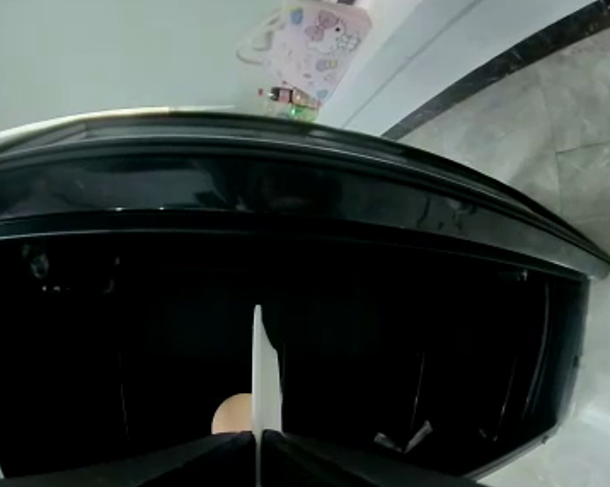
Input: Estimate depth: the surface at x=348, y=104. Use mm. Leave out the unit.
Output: 1067
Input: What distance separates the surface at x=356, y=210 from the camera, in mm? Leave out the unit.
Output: 203
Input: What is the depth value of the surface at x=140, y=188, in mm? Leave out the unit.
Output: 150
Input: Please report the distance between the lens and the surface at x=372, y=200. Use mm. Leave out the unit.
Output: 200
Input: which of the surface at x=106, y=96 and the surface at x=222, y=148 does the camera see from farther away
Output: surface at x=106, y=96
